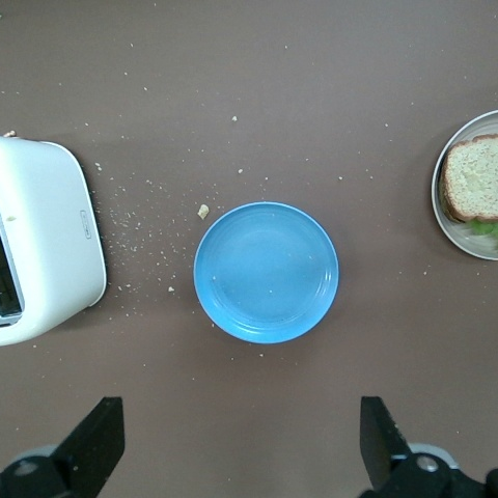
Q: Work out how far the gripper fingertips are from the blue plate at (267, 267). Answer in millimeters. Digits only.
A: 403
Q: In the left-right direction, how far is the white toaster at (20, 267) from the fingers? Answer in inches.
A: left: 9.5
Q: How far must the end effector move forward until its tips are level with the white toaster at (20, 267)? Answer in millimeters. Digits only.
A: 242
